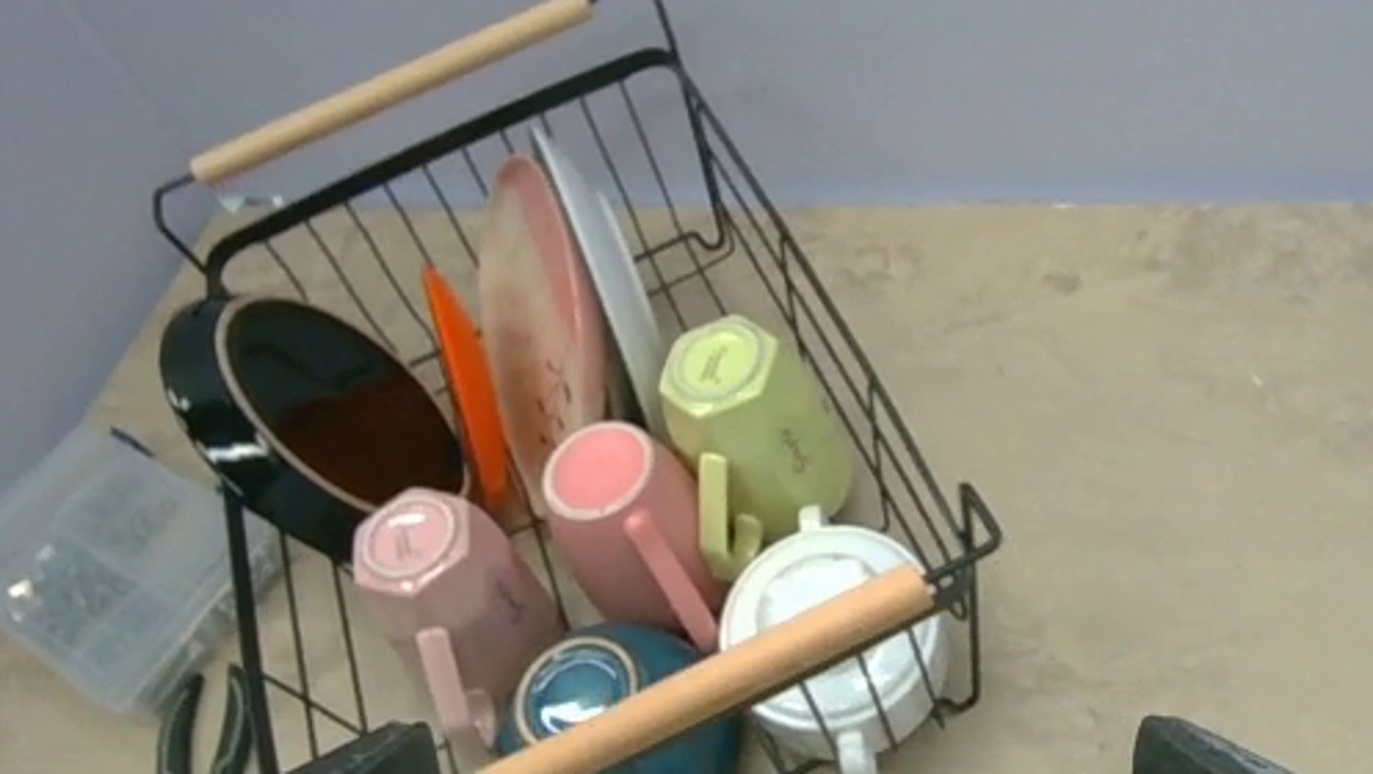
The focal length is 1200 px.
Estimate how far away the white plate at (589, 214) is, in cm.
63.1
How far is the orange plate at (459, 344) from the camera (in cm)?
68.9
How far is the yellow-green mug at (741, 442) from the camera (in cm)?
64.3
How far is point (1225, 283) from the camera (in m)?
0.724
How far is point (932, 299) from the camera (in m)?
0.768
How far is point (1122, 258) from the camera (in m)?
0.753
